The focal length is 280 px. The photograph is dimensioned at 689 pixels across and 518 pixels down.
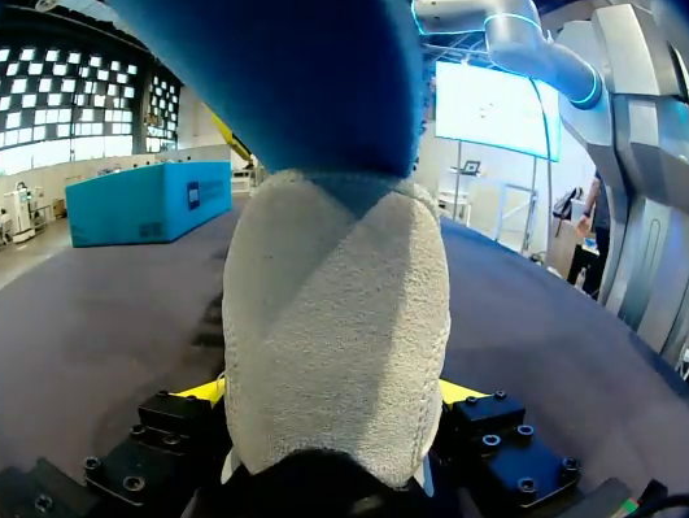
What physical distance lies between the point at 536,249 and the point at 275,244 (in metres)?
3.791

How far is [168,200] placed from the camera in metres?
0.390

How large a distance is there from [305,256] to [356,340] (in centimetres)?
2.4

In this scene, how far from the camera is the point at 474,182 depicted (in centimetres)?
331.9

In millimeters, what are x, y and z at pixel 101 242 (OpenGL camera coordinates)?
(-480, 43, -386)

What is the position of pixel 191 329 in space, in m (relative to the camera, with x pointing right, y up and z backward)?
(-0.122, -0.055, -0.189)

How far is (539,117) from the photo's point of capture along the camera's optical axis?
145.5 centimetres

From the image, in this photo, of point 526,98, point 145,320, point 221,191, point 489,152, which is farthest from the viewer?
point 489,152

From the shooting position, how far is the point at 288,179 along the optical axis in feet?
0.222

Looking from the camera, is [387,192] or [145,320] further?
[145,320]

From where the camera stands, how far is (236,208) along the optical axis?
74.3cm

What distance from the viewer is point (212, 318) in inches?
8.13

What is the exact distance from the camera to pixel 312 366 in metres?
0.063

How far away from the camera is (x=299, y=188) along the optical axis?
6.7 centimetres

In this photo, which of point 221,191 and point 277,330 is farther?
point 221,191

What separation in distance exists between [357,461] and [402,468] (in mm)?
14

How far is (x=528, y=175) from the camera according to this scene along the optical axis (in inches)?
106.99

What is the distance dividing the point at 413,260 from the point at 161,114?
25.494 ft

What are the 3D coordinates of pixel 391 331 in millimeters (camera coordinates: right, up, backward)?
(12, -18, -66)

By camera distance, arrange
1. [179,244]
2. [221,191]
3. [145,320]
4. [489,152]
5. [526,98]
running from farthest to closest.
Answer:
[489,152] → [526,98] → [221,191] → [179,244] → [145,320]

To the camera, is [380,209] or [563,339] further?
[563,339]

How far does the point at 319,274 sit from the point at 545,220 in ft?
12.069

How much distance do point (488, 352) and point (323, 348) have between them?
17.3 cm
